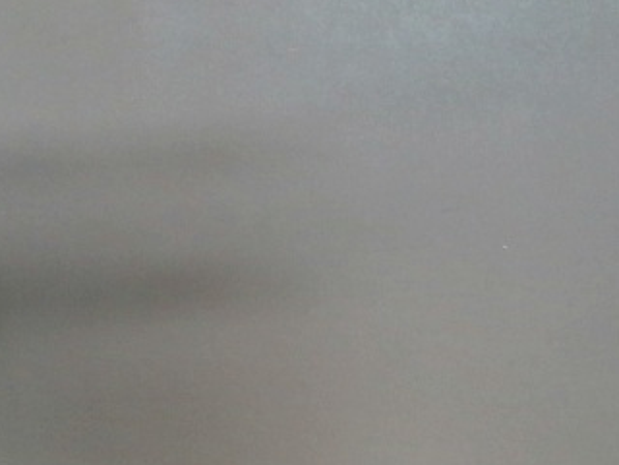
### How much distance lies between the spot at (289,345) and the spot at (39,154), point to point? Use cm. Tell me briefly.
25.2 cm or so.

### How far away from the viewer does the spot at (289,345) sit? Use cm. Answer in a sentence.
It's about 62.0 cm away.

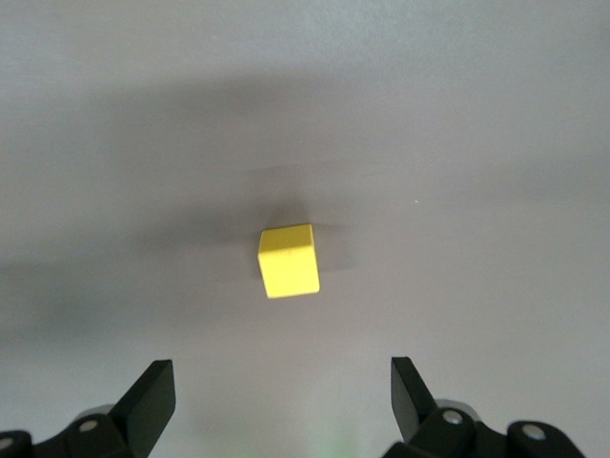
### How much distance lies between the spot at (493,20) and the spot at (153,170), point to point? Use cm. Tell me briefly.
31.2 cm or so.

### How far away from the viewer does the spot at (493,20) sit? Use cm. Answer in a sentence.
It's about 28.8 cm away.

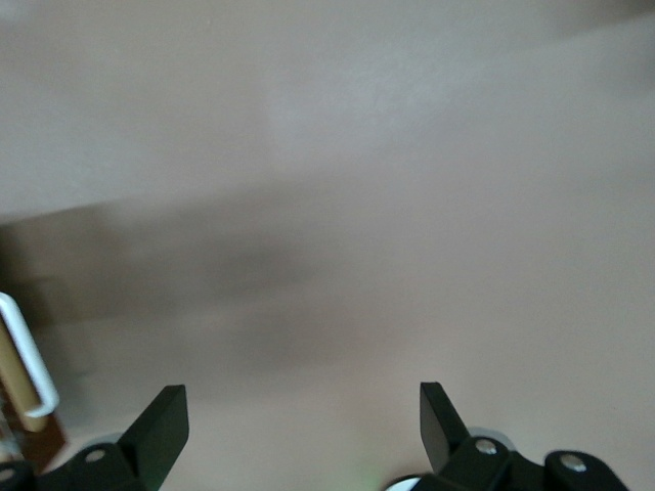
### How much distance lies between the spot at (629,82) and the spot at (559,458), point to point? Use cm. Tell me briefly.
60.6 cm or so.

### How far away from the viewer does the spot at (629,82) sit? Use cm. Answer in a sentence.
It's about 51.9 cm away.

